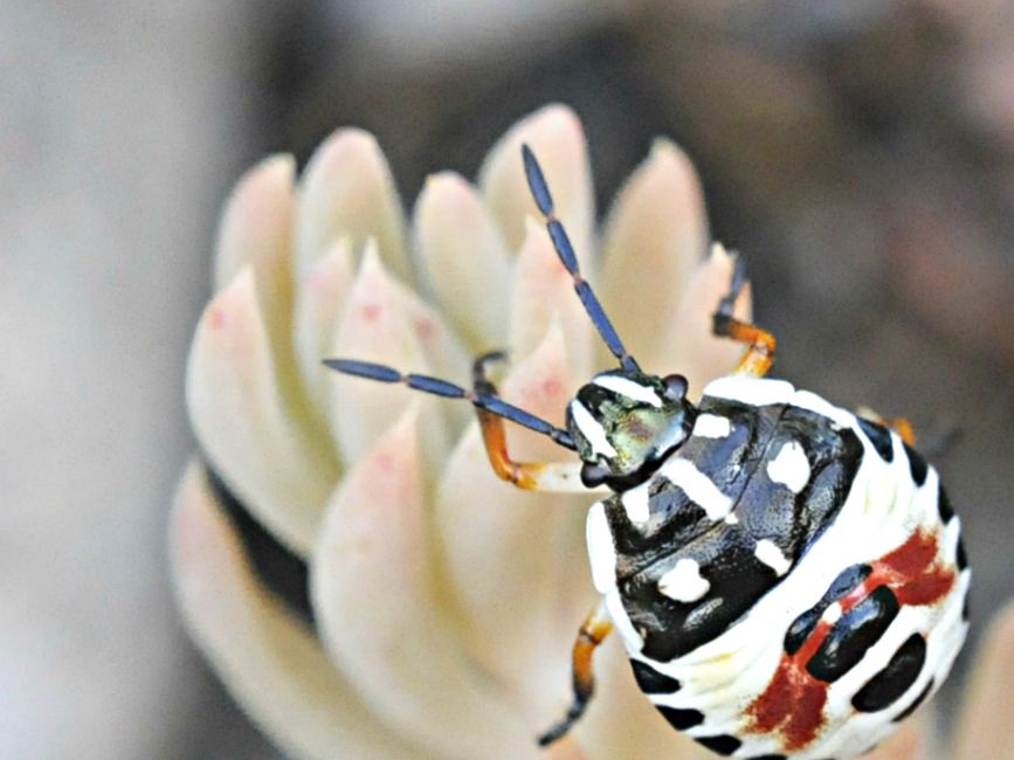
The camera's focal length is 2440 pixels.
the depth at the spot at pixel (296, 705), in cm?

4.8

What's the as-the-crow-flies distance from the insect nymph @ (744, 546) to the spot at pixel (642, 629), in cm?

0.2

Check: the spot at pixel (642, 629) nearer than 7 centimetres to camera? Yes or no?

Yes.

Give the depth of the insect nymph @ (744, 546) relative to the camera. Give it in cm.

4.2

